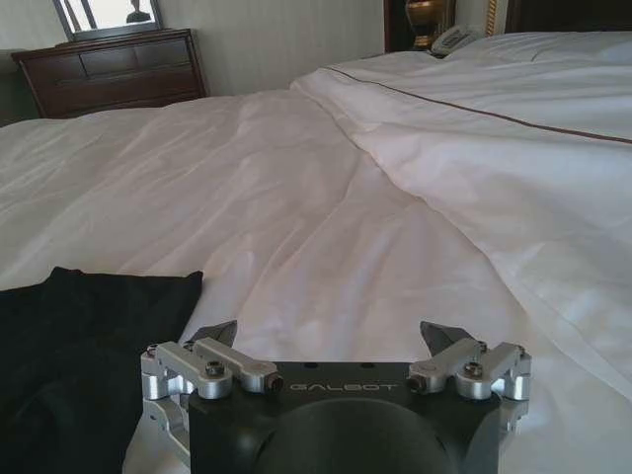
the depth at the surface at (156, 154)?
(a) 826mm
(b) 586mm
a

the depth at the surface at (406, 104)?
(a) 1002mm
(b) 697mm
b

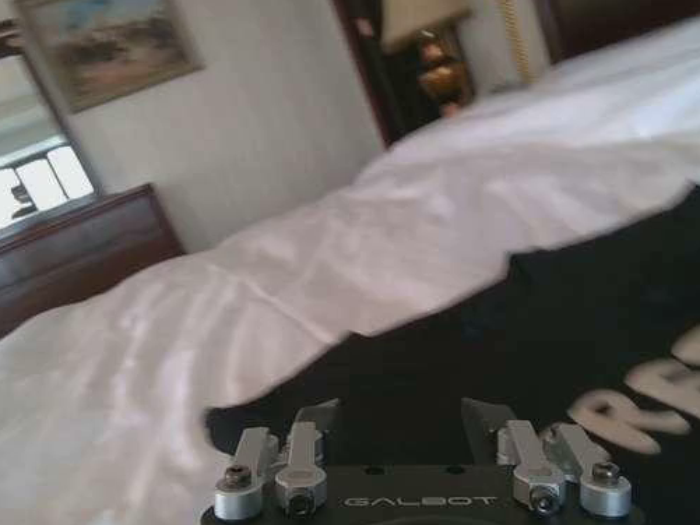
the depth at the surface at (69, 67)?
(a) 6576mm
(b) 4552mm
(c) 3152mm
c

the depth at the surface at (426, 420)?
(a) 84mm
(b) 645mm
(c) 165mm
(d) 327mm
d

